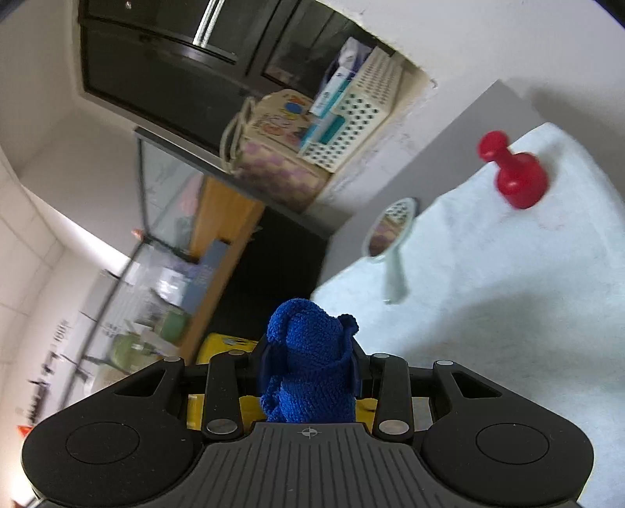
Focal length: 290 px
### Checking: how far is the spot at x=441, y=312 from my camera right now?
roughly 21.7 cm

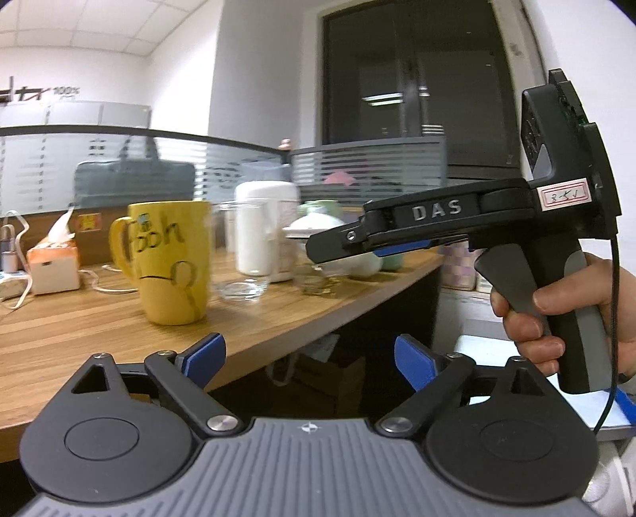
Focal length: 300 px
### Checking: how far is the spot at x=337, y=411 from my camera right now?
roughly 87.4 cm

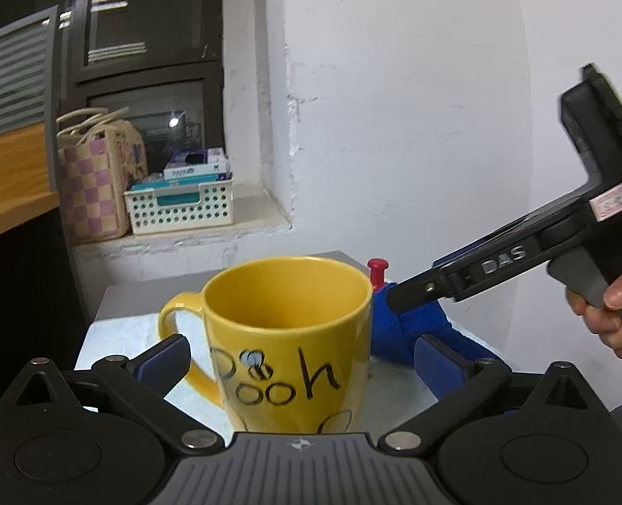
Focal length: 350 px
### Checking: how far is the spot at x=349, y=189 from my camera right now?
roughly 60.8 cm

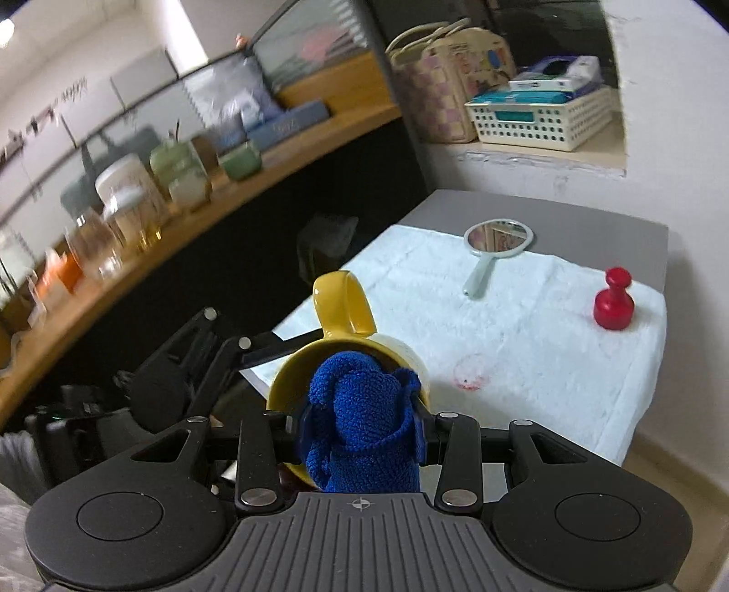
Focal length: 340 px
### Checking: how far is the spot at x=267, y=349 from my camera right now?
roughly 19.2 cm

